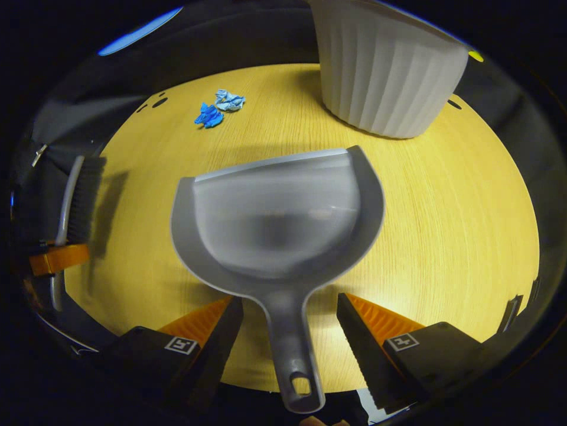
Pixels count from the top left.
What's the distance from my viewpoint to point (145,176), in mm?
228 mm

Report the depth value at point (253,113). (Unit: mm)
248 mm

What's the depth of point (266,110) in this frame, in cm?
24.6 cm

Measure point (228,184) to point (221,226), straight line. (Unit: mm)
50 mm

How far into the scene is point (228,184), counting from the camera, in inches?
7.3 in

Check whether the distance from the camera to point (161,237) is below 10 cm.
No

